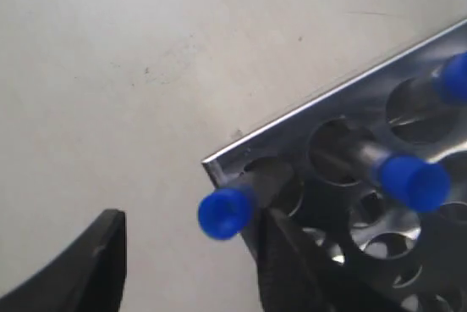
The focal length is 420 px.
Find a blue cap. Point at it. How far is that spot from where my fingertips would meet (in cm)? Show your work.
Where the fingertips would meet: pixel (193, 239), depth ≈ 12.0 cm
Blue cap: pixel (419, 183), depth ≈ 9.4 cm
Ahead = object depth - fingertip depth = 9.4 - 12.0 = -2.6 cm
Right of the fingertips ≈ 5.1 cm
Down from the fingertips ≈ -1.9 cm
Straight-line distance = √(ahead² + right² + down²) = √((-2.6)² + 5.1² + (-1.9)²) = 6.0 cm
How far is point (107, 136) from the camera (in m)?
0.233
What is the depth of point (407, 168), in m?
0.097
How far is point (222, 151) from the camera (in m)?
0.138
